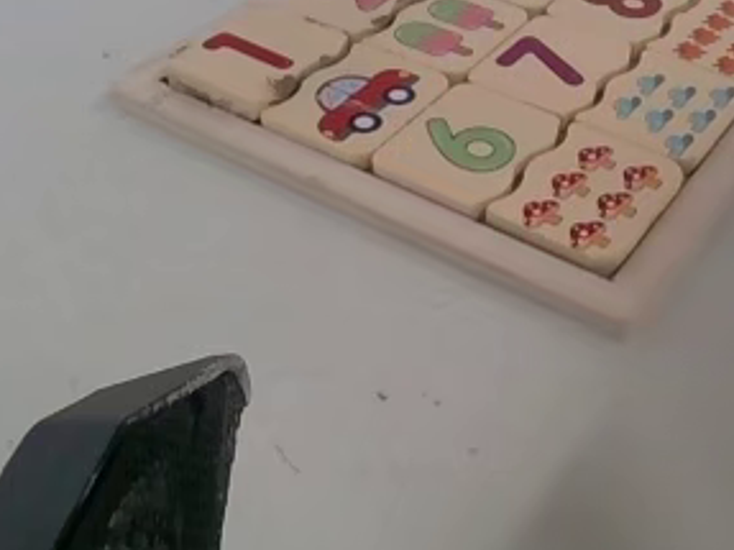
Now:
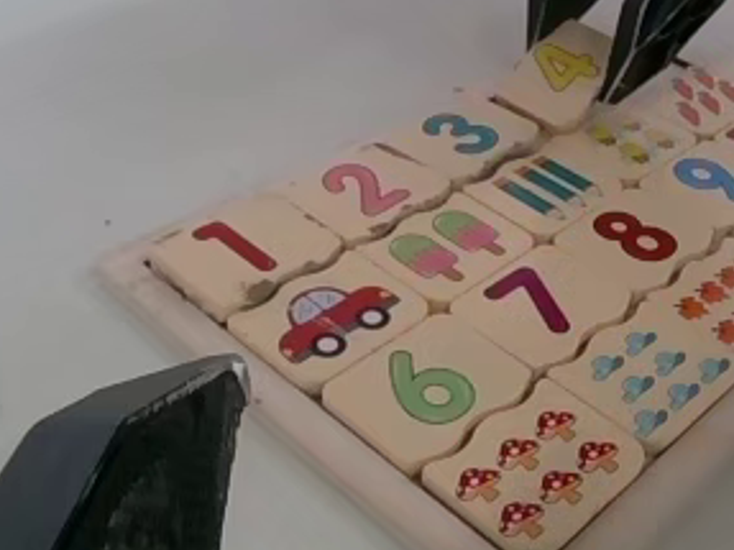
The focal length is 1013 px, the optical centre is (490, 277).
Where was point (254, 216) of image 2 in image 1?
[256, 24]
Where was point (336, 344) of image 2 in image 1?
[372, 120]
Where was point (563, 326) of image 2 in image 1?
[578, 79]
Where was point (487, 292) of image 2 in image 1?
[498, 61]
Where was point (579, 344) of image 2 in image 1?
[596, 91]
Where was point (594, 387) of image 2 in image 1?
[621, 124]
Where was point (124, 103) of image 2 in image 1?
out of view
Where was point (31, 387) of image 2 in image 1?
[89, 197]
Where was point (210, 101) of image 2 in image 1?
out of view
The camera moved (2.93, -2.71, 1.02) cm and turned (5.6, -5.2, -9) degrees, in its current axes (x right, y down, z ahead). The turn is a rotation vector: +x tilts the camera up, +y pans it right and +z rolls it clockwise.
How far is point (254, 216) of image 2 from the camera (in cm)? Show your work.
In image 1: (256, 24)
Lens distortion: small
With the camera's turn undone = (256, 24) rotated by (-5.6, 5.2, 9) degrees = (388, 105)
Parallax in x = 388 - 254 = 134 px
Pixels from centre = 388 - 490 = -102 px
Depth = (focal length * move right - pixels from centre * move ahead) / parallax = (1013 * 2.93 - (-102) * 1.02) / 134 = (2968.09 - (-104.04)) / 134 = 3072.13 / 134 = 22.9 cm
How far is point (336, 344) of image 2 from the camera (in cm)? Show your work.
In image 1: (372, 120)
Lens distortion: small
With the camera's turn undone = (372, 120) rotated by (-5.6, 5.2, 9) degrees = (483, 211)
Parallax in x = 483 - 336 = 147 px
Pixels from centre = 483 - 490 = -7 px
Depth = (focal length * move right - pixels from centre * move ahead) / parallax = (1013 * 2.93 - (-7) * 1.02) / 147 = (2968.09 - (-7.14)) / 147 = 2975.23 / 147 = 20.2 cm
